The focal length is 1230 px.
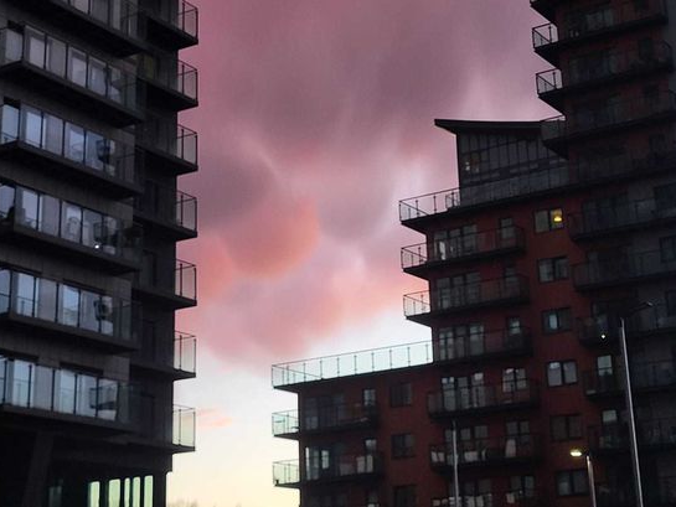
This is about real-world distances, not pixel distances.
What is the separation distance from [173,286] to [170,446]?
9436 millimetres

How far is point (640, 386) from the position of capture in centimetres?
7941

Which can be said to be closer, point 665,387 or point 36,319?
point 36,319

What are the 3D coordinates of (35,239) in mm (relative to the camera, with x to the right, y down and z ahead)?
(-13047, -588, 52974)

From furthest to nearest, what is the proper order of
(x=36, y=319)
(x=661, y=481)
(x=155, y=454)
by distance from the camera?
(x=661, y=481), (x=155, y=454), (x=36, y=319)

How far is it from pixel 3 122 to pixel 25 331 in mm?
9121

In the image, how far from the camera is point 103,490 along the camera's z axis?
198 feet

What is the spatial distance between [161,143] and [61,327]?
56.2 feet

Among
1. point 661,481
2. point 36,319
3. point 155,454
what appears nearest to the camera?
point 36,319

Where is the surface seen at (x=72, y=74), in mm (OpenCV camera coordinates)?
(-12192, -8203, 56444)

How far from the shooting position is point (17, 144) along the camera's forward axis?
52.2 meters

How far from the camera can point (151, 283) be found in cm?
6504

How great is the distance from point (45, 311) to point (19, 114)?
28.7 feet

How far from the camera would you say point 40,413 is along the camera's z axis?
1988 inches

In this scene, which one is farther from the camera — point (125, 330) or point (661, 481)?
point (661, 481)

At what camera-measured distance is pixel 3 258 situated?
5241 cm

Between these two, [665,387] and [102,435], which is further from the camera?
[665,387]

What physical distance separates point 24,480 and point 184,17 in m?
29.0

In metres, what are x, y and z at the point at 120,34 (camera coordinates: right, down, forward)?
(-10.48, -10.60, 59.35)

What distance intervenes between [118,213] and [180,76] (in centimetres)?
1212

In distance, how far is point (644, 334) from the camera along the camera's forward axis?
79978 mm

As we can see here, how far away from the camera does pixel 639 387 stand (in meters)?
79.4

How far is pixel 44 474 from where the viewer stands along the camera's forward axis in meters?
52.2
